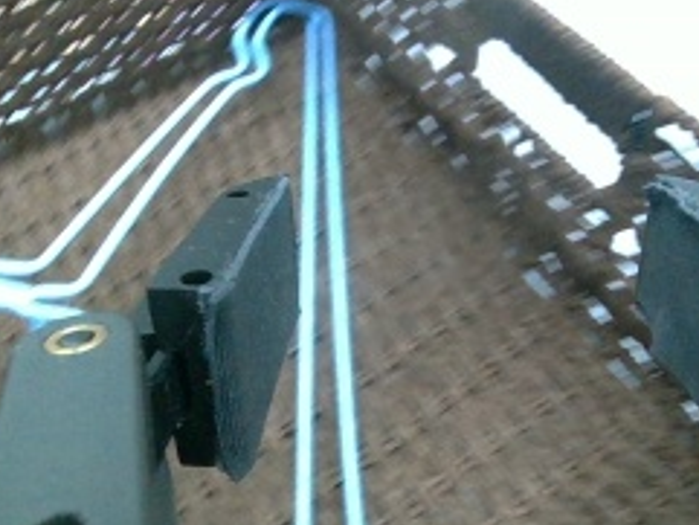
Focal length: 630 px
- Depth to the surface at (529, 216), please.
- around 26.3 centimeters
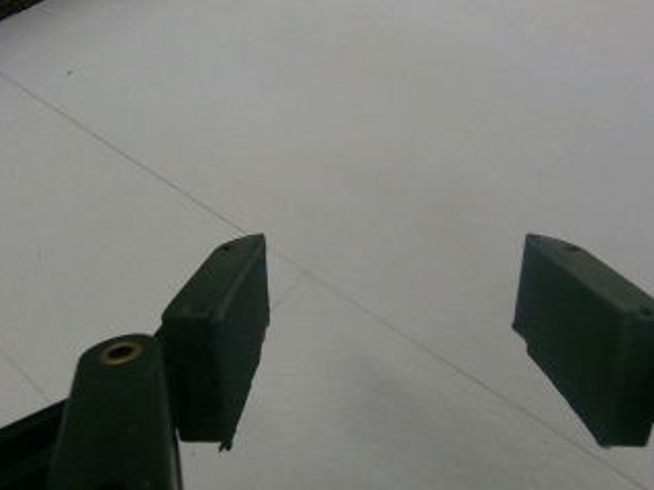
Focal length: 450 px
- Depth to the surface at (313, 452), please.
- around 14.2 centimeters
